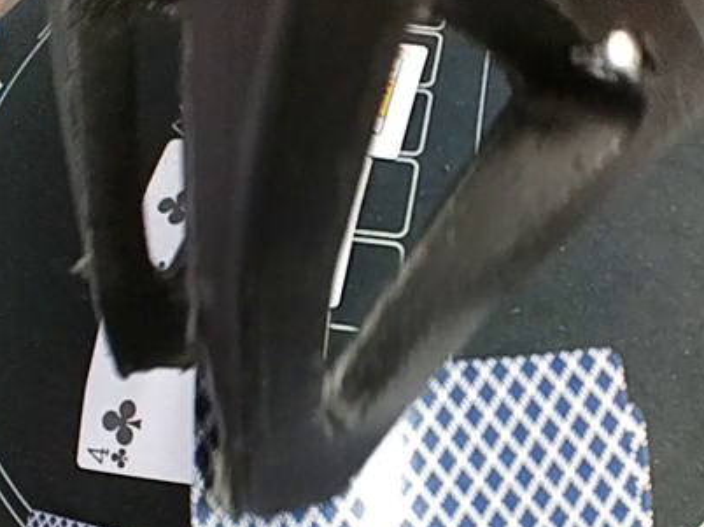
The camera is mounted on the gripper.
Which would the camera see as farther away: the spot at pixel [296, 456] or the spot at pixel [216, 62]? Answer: spot at pixel [296, 456]
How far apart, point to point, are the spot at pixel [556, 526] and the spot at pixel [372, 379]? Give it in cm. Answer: 3.0
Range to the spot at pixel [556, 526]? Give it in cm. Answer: 6.4
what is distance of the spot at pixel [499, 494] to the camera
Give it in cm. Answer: 6.6
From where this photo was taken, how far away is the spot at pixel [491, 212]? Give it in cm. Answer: 6.4
